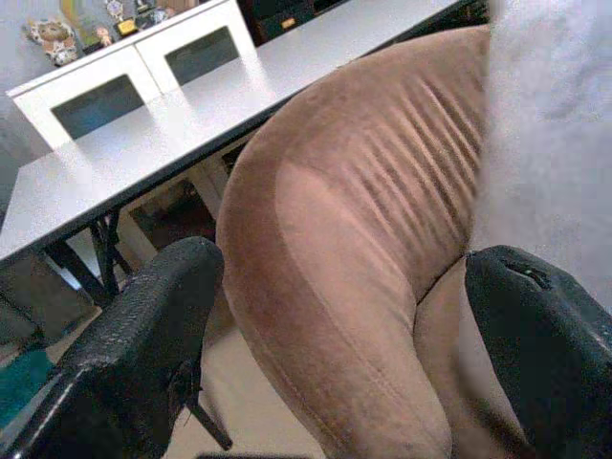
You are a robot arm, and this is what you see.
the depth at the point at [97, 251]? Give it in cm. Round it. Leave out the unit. 84
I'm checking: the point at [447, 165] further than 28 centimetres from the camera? Yes
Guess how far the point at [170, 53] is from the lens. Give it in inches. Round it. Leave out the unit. 46
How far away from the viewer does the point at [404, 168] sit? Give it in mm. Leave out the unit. 614
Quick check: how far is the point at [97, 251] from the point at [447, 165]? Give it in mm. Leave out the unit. 731
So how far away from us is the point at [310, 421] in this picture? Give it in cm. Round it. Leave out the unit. 38
